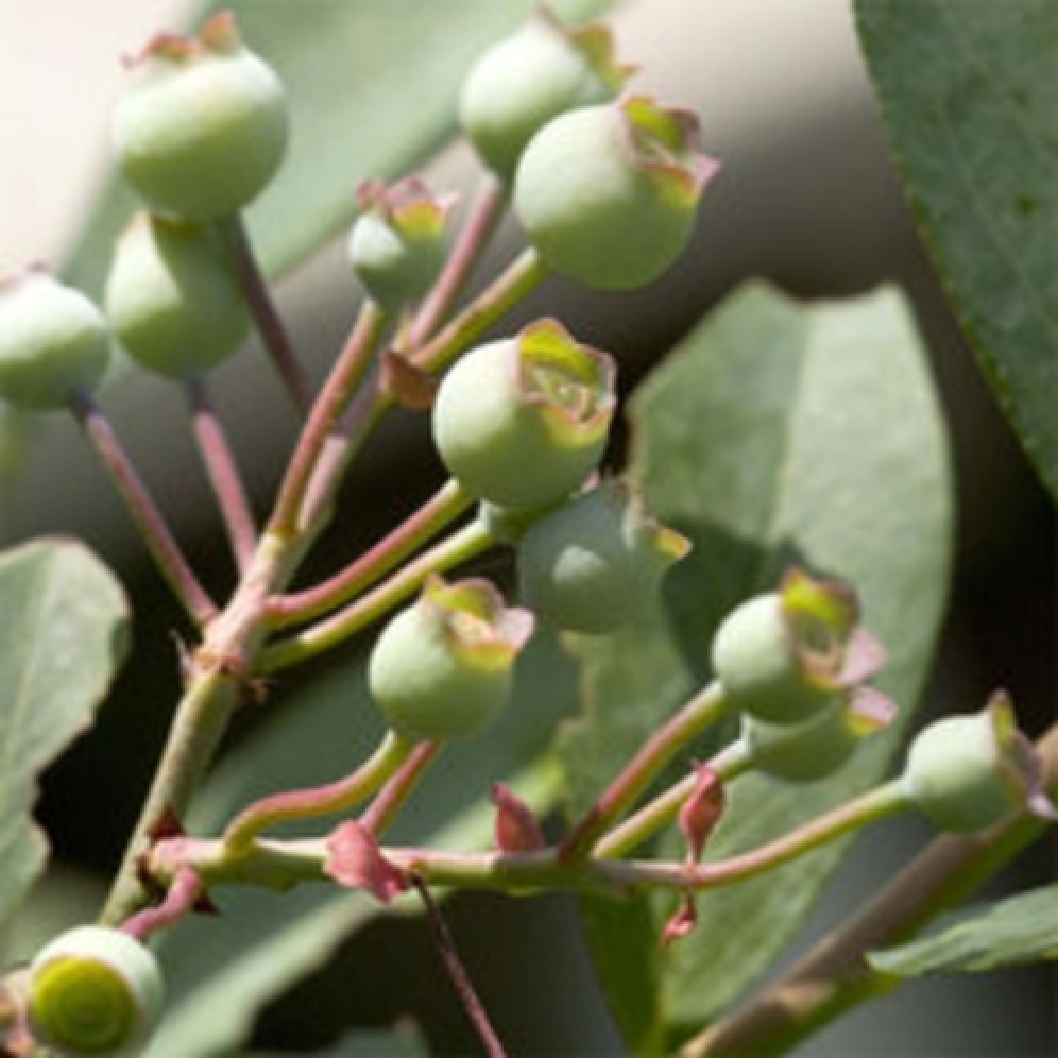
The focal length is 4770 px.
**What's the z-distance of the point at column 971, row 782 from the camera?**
about 202 millimeters

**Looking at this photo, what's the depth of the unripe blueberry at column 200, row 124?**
about 216 millimeters

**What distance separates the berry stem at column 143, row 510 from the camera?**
about 210 millimeters

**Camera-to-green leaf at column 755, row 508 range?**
about 259 millimeters

